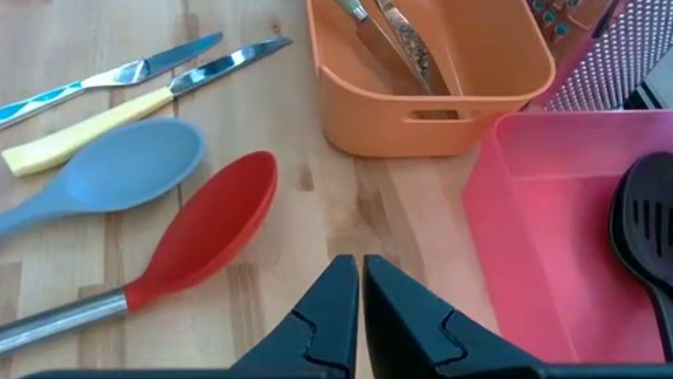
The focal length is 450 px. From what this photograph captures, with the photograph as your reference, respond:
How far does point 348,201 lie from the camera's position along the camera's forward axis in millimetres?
299

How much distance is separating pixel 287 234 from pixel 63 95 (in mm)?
182

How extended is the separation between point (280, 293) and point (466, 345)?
20.7cm

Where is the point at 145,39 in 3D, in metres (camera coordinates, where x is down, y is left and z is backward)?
(-0.116, 0.148, -0.344)

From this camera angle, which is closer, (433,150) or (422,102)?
(422,102)

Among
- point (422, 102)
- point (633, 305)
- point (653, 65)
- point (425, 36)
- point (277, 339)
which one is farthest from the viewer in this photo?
point (425, 36)

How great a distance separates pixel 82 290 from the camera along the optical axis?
244 millimetres

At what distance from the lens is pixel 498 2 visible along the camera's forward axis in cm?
32.1

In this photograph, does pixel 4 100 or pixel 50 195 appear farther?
pixel 4 100

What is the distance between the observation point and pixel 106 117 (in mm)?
293

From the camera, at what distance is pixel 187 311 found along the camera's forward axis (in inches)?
9.76

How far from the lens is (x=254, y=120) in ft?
1.05

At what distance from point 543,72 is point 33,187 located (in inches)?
12.60

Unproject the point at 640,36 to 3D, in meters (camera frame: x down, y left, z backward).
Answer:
(-0.096, -0.190, -0.285)

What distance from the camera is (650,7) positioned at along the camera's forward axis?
265 mm

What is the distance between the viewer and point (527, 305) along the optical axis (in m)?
0.24

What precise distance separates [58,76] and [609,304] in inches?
15.94

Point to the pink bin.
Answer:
[547, 254]
